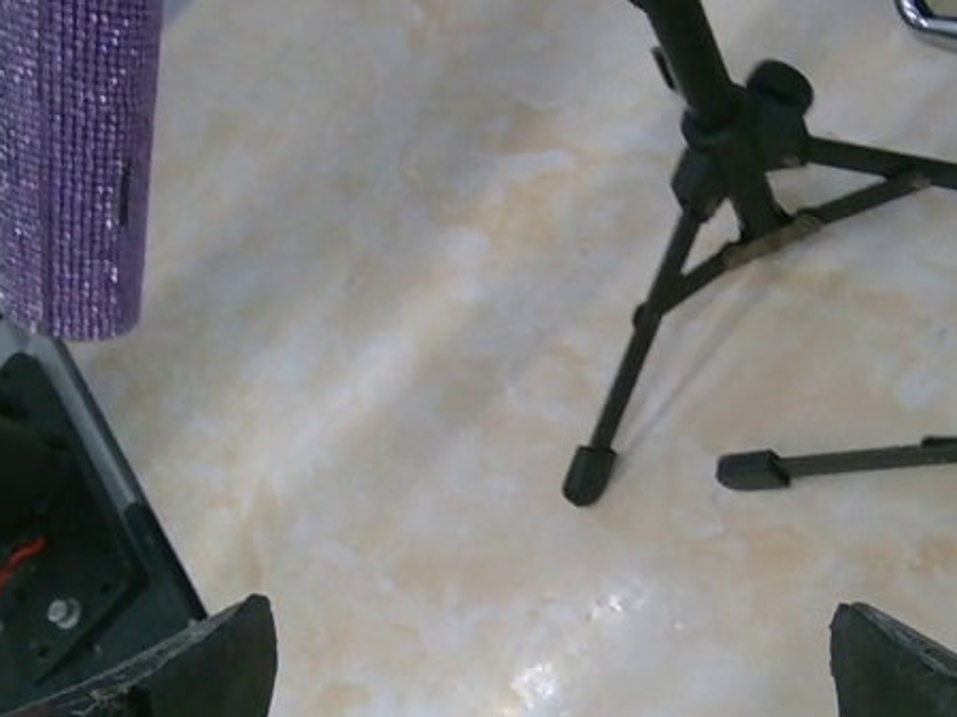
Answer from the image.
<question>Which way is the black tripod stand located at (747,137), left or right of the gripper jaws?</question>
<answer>Right.</answer>
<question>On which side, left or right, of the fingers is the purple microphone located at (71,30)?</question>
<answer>Left.</answer>
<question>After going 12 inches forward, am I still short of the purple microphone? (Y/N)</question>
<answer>N.</answer>
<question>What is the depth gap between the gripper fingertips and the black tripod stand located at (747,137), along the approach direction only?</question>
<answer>Roughly 6.8 inches.</answer>
